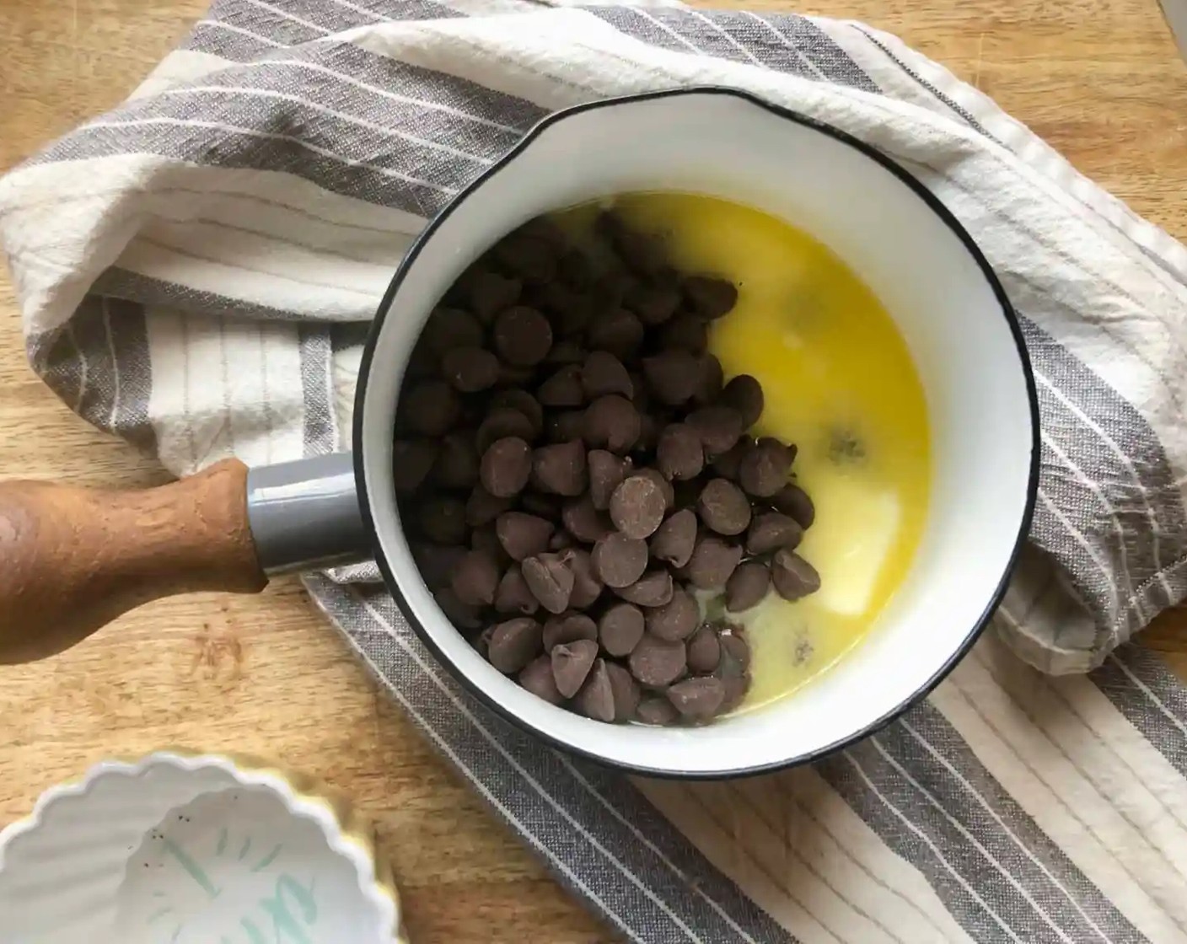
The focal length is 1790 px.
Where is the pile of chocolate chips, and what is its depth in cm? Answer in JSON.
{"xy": [593, 475], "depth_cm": 41.3}
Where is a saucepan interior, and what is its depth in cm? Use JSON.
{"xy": [896, 275], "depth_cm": 42.0}
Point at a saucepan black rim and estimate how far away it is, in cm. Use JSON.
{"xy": [957, 233], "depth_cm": 38.5}
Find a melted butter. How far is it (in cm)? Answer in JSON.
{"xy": [818, 413], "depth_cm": 43.6}
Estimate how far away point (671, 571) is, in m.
0.425
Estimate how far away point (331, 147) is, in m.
0.429
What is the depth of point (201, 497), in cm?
34.9
